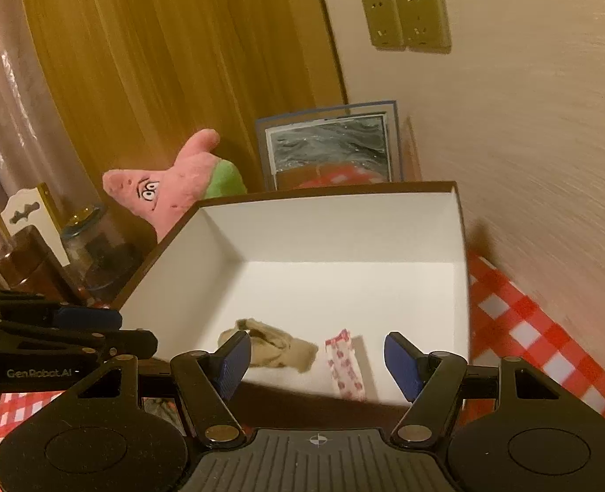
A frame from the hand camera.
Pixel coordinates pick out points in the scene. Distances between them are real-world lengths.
| the spot at pixel (x=125, y=194) to the spot at pixel (x=457, y=96) dist | 20.1 in |
| viewer distance to the spot at pixel (x=189, y=153) | 19.9 in |
| line length the spot at pixel (x=189, y=153) to the spot at pixel (x=383, y=332) | 15.9 in |
| which farther the spot at pixel (x=125, y=194) vs the spot at pixel (x=403, y=295) | the spot at pixel (x=125, y=194) |
| shallower of the spot at pixel (x=383, y=332) and the spot at pixel (x=201, y=30) | the spot at pixel (x=383, y=332) |
